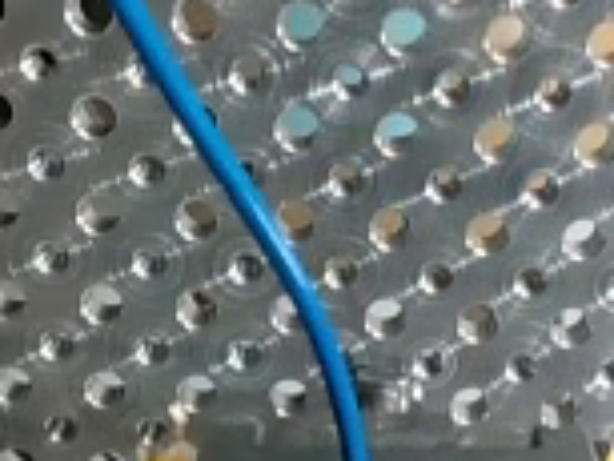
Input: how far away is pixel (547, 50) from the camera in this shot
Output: 237 mm
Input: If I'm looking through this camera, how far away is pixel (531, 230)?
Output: 250 mm
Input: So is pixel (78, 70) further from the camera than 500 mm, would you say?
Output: no
